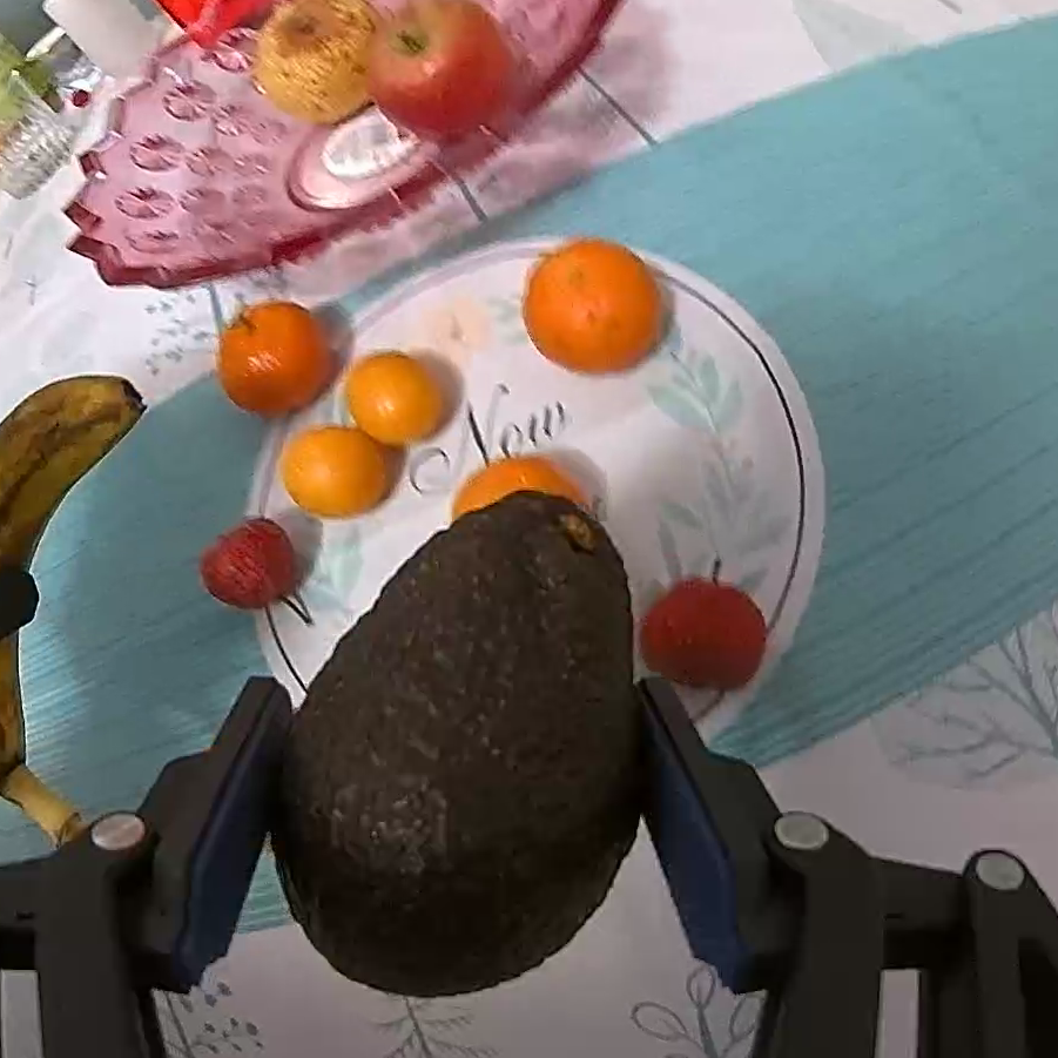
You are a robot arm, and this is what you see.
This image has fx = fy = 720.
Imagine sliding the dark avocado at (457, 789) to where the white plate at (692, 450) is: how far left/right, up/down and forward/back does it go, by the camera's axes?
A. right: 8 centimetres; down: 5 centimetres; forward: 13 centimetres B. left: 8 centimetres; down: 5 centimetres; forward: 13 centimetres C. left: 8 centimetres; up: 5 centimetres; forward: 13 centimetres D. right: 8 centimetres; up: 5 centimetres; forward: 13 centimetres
D. right: 8 centimetres; up: 5 centimetres; forward: 13 centimetres
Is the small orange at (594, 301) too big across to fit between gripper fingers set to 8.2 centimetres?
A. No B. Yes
A. No
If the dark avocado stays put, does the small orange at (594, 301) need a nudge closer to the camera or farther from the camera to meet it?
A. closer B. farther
A. closer
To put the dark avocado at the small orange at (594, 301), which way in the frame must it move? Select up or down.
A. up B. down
A. up
